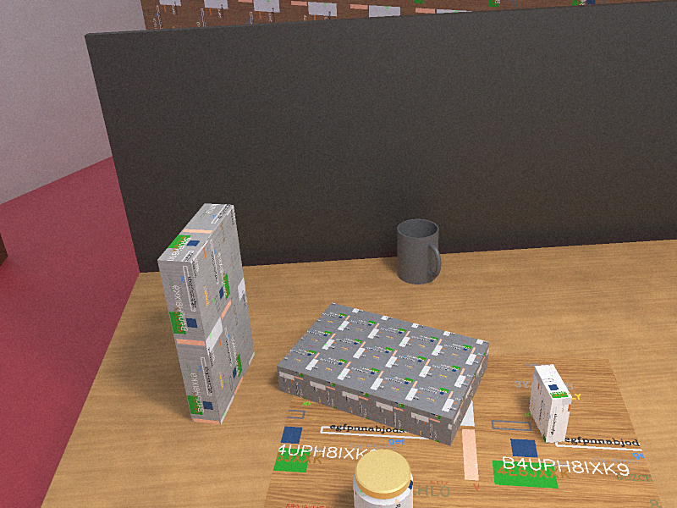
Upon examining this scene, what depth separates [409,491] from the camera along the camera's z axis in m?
0.816

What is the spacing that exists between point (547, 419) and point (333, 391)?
1.069 feet

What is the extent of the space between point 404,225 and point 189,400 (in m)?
0.590

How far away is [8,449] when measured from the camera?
211.3cm

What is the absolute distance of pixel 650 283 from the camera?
1330 mm

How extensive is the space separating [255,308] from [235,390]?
25.0cm

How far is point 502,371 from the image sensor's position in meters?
1.117

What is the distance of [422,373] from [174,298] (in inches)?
15.88

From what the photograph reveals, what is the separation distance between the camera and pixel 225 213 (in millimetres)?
1010

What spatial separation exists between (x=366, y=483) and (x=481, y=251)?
818 mm

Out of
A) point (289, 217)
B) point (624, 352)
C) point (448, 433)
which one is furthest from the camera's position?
point (289, 217)

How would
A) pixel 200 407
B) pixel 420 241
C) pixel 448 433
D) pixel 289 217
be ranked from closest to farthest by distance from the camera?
pixel 448 433 → pixel 200 407 → pixel 420 241 → pixel 289 217

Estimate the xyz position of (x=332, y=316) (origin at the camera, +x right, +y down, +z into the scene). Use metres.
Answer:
(-0.010, 0.113, 1.184)

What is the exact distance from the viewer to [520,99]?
1336 mm

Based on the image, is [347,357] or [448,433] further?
[347,357]

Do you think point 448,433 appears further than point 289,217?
No

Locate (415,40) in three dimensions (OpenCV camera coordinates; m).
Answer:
(0.151, -0.416, 1.268)

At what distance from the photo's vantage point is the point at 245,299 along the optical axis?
1123mm

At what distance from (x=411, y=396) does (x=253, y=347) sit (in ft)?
1.077

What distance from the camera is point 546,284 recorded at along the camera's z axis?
134.2 cm

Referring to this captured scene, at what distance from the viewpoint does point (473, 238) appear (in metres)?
1.495

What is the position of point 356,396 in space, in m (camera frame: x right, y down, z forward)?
(0.028, 0.223, 1.019)
